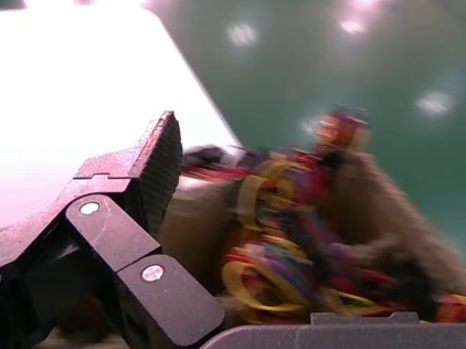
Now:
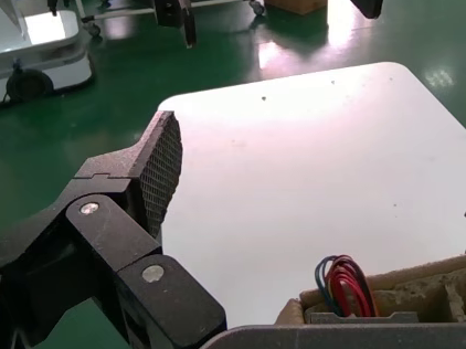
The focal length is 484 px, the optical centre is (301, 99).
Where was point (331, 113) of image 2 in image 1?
[57, 57]
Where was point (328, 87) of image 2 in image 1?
[61, 29]
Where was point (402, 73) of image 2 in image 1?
[152, 22]
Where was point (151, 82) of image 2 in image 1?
out of view
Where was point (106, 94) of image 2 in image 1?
out of view
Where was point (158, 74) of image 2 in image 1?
out of view
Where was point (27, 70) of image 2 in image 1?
out of view
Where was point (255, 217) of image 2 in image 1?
out of view
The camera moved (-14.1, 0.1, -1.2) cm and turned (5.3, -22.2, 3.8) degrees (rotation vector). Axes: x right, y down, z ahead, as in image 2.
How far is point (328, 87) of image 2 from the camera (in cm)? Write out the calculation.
Match in image 1: (61, 29)
Lens distortion: small
Without the rotation = (61, 29) rotated by (-5.3, 22.2, -3.8) degrees = (264, 88)
Parallax in x = 264 - 328 = -64 px
Pixels from centre = 264 - 301 = -37 px
Depth = (focal length × move right - pixels from centre × move ahead) / parallax = (484 × (-14.1) - (-37) × (-1.2)) / (-64) = (-6824.4 - 44.4) / (-64) = -6868.8 / (-64) = 107.3 cm
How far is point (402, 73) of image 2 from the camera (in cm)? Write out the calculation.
Match in image 1: (152, 22)
Lens distortion: small
Without the rotation = (152, 22) rotated by (-5.3, 22.2, -3.8) degrees = (342, 74)
Parallax in x = 342 - 402 = -60 px
Pixels from centre = 342 - 301 = 41 px
Depth = (focal length × move right - pixels from centre × move ahead) / parallax = (484 × (-14.1) - 41 × (-1.2)) / (-60) = (-6824.4 - (-49.2)) / (-60) = -6775.2 / (-60) = 112.9 cm
